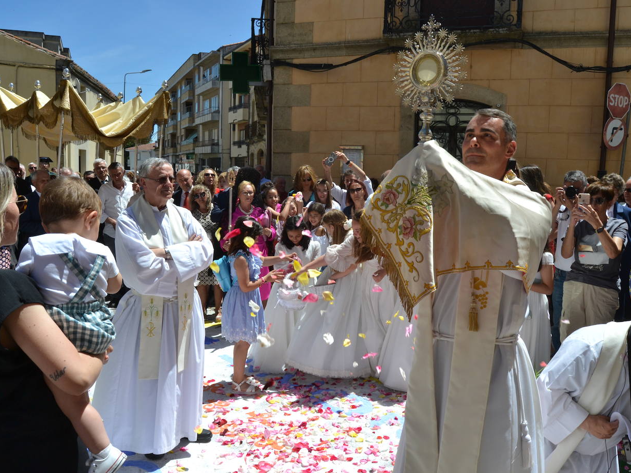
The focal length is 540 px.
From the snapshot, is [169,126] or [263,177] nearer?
[263,177]

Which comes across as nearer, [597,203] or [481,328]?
[481,328]

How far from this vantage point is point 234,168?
337 inches

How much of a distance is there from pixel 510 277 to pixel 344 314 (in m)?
3.26

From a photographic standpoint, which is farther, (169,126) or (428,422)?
(169,126)

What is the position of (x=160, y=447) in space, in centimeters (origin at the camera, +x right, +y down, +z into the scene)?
(-105, 144, 372)

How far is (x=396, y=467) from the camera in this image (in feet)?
8.29

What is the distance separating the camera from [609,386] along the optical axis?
297cm

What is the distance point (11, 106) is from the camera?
8.62 m

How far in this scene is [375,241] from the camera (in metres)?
2.31

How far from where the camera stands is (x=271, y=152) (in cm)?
1142

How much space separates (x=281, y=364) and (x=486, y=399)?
3625mm

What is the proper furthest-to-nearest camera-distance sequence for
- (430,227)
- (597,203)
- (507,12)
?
(507,12)
(597,203)
(430,227)

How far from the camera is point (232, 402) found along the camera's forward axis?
488 cm

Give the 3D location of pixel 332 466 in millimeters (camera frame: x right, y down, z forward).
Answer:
(120, 1604, 3783)

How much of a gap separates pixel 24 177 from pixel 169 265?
6971 mm

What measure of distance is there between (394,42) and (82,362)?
9.55 meters

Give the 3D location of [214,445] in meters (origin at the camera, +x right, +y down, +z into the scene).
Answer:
(-0.76, 1.57, 4.10)

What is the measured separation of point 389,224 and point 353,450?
2425 mm

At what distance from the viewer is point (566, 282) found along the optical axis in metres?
5.25

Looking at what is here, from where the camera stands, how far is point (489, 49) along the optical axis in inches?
383

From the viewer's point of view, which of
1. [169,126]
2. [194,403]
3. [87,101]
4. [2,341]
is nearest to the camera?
[2,341]

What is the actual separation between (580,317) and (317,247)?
8.88ft
